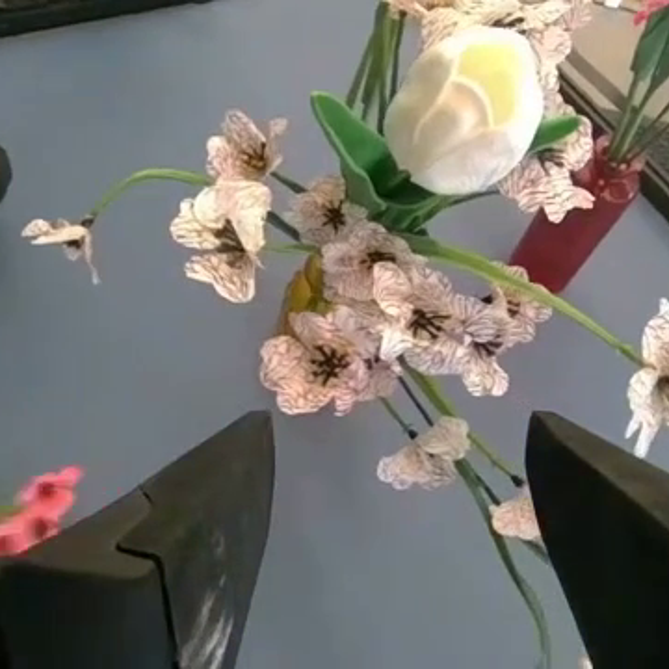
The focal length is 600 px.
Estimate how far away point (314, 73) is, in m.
0.60
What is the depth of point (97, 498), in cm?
37.1
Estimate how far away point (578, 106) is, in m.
0.61
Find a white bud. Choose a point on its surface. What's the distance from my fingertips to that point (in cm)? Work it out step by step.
Where the fingertips would meet: at (404, 442), depth ≈ 10.9 cm
White bud: at (461, 103), depth ≈ 12.5 cm
Ahead = object depth - fingertip depth = 12.5 - 10.9 = 1.6 cm
Right of the fingertips ≈ 1.3 cm
Down from the fingertips ≈ -6.7 cm
Total distance = √(ahead² + right² + down²) = √(1.6² + 1.3² + (-6.7)²) = 7.0 cm
